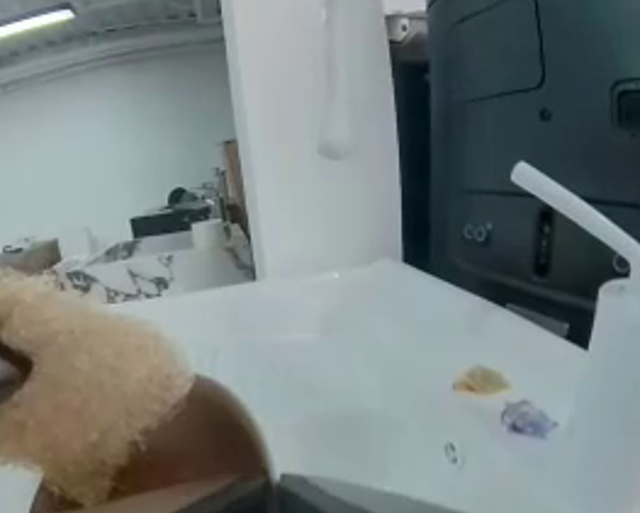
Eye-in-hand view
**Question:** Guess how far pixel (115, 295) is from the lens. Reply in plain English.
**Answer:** Around 0.797 m.

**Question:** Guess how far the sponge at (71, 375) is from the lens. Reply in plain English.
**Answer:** Around 0.095 m.

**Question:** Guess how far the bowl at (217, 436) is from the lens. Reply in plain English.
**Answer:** Around 0.120 m.

